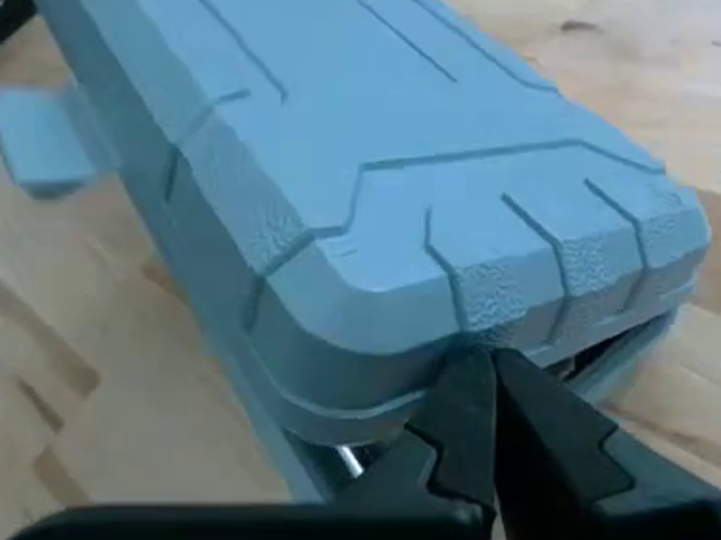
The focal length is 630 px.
Q: The spot at pixel [375, 162] is how far from the camera?
A: Depth: 0.127 m.
Q: What's the distance from my viewpoint to the spot at pixel [387, 387]?
A: Close to 0.107 m.
Q: Which one is farther, camera-wise: the spot at pixel [45, 475] or the spot at pixel [247, 483]?
A: Looks like the spot at pixel [45, 475].
Q: How far from the camera would you say the spot at pixel [64, 506] is?
A: The spot at pixel [64, 506] sits about 0.266 m away.
Q: camera to the spot at pixel [383, 189] distance pls
A: Its depth is about 0.121 m.
Q: Compute the depth of the spot at pixel [658, 150] in camera coordinates.
A: Roughly 0.233 m from the viewpoint.
Q: What distance is there between the spot at pixel [387, 387] and the spot at pixel [45, 475]?
A: That's roughly 0.222 m.
